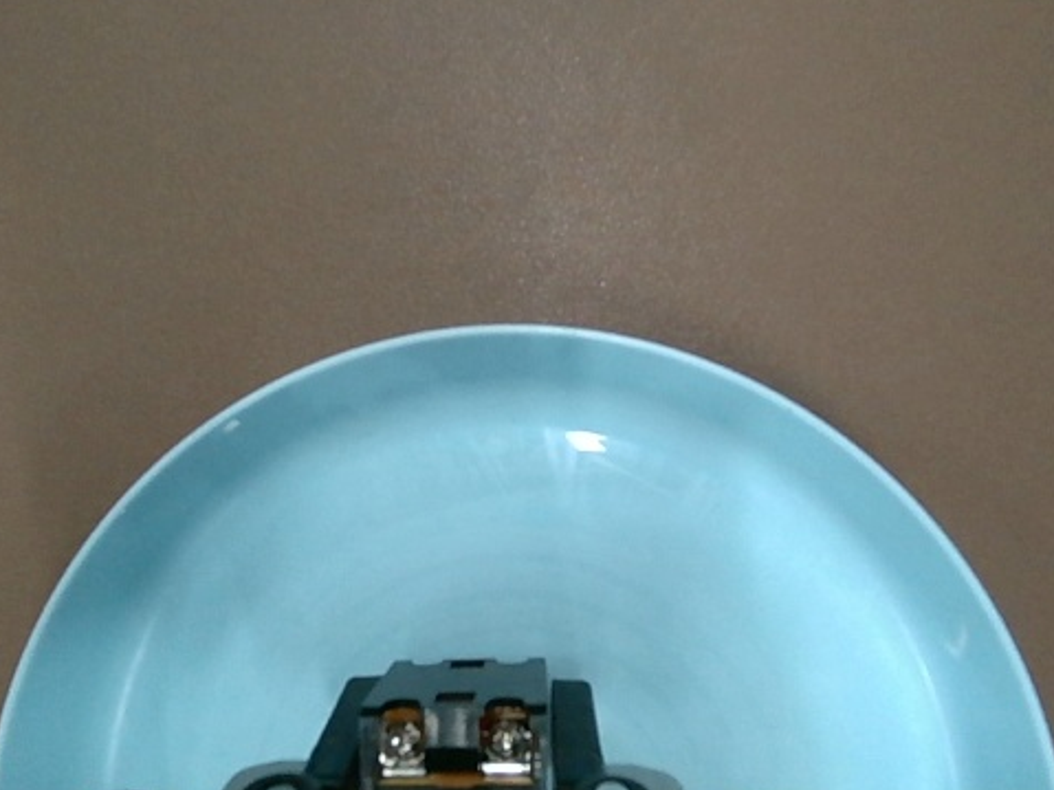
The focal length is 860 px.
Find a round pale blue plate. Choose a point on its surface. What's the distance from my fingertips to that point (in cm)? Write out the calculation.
Where the fingertips would meet: at (466, 758), depth ≈ 16.4 cm
Round pale blue plate: at (593, 502), depth ≈ 16.2 cm
Ahead = object depth - fingertip depth = 16.2 - 16.4 = -0.2 cm
Right of the fingertips ≈ 2.4 cm
Down from the fingertips ≈ -5.0 cm
Total distance = √(ahead² + right² + down²) = √((-0.2)² + 2.4² + (-5.0)²) = 5.5 cm
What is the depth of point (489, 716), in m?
0.131
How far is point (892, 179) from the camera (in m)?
0.167
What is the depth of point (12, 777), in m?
0.149
